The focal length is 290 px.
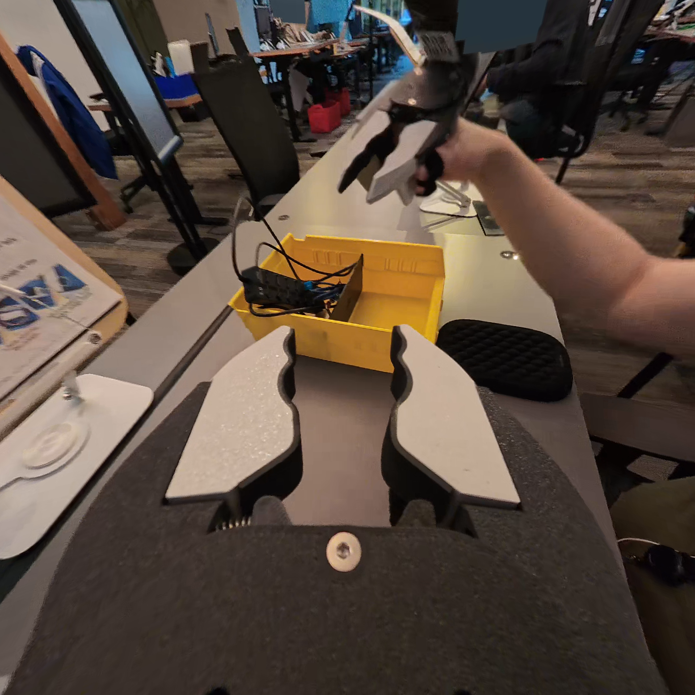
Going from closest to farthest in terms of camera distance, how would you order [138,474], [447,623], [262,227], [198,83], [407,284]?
[447,623] < [138,474] < [407,284] < [262,227] < [198,83]

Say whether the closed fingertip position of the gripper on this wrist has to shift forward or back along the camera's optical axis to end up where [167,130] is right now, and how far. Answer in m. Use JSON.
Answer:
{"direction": "forward", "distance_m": 0.676}

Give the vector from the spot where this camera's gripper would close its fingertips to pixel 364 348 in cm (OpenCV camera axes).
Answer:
(2.5, 0.9, 26.2)

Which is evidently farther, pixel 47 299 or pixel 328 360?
pixel 328 360

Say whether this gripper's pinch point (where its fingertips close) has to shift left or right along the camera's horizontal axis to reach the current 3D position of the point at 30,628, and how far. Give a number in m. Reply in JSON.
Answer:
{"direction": "left", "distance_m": 0.298}

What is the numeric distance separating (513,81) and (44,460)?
224.8 cm

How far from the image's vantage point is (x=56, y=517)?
0.336 metres

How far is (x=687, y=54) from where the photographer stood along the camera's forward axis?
3.021 meters

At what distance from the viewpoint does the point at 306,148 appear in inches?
145.35

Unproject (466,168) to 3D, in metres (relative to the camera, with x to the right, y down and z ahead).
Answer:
(0.138, -0.208, 0.338)

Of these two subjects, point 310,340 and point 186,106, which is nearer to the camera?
point 310,340

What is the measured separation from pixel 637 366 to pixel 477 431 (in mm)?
1666

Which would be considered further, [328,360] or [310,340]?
[328,360]

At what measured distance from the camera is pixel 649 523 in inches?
13.55

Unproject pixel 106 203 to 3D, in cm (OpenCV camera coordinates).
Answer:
(-200.7, -119.6, 242.9)

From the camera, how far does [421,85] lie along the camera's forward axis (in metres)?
0.286

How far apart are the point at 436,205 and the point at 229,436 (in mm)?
966

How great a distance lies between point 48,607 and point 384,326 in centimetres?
47.9

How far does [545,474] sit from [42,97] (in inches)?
131.58

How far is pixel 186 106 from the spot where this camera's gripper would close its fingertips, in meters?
2.569

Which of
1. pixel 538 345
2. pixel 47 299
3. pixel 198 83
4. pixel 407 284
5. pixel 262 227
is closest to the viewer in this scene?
pixel 47 299

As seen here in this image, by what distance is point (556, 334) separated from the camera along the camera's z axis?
0.468 metres

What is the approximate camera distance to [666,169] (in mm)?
2487

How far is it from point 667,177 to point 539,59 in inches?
78.45

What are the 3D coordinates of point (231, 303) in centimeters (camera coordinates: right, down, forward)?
(-16.7, -6.3, 42.0)

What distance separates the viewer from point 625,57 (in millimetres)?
1354

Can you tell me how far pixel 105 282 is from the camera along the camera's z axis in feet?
1.181
